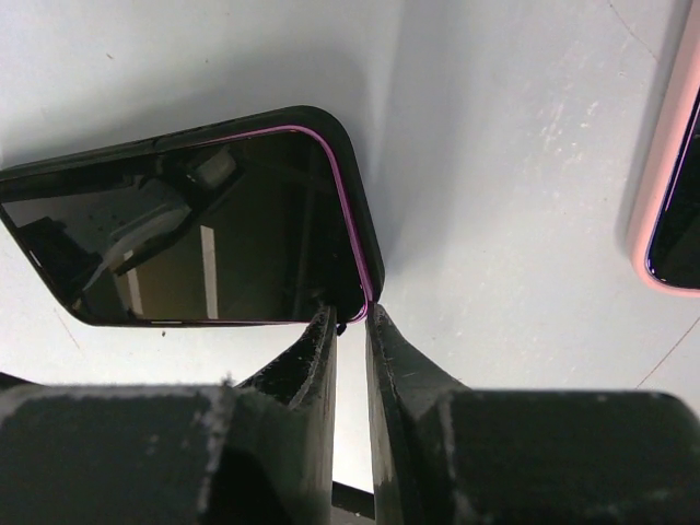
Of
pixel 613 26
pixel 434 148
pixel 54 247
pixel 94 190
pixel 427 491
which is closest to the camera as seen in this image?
pixel 427 491

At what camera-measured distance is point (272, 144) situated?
130 mm

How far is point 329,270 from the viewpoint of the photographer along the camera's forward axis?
5.86 inches

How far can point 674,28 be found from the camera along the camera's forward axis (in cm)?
10.1

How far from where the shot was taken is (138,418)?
0.116ft

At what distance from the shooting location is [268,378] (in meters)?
0.085

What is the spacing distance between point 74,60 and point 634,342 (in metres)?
0.212

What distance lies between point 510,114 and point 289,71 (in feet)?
0.212

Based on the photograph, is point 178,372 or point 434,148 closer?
point 434,148

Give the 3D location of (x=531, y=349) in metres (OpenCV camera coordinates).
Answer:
(0.068, 0.035, 0.160)

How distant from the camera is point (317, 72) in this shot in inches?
5.01

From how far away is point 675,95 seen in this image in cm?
10.3

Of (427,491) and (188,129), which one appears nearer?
(427,491)

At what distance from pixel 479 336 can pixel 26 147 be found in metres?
0.188

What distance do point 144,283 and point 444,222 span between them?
0.401ft

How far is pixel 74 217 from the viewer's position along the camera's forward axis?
0.551 feet

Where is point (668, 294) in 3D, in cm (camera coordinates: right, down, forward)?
(10.2, 1.3, 13.6)

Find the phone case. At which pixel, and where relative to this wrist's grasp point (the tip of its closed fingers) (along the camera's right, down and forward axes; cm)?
[368, 236], offset (0.8, -2.3, -0.9)
